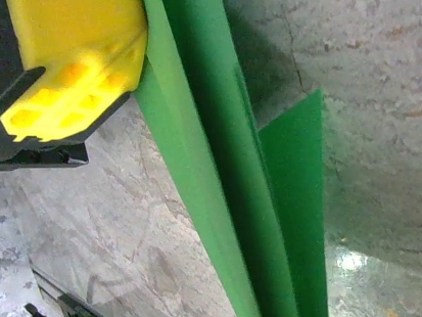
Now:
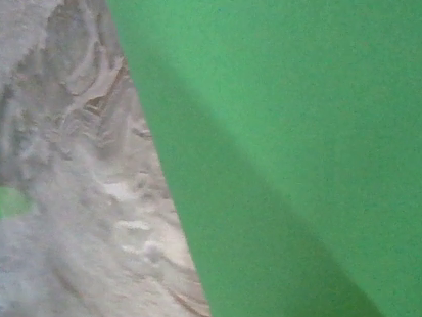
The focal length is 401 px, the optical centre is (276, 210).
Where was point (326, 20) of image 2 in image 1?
out of view
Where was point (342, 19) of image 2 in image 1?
out of view
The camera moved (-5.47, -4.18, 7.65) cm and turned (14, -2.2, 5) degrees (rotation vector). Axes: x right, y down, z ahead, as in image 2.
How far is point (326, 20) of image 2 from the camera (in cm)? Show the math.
Same point in image 1: out of view, so can't triangulate
Depth ~ 6.7 cm
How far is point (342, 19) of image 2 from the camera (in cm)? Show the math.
Same point in image 1: out of view, so can't triangulate
Depth ~ 6.5 cm
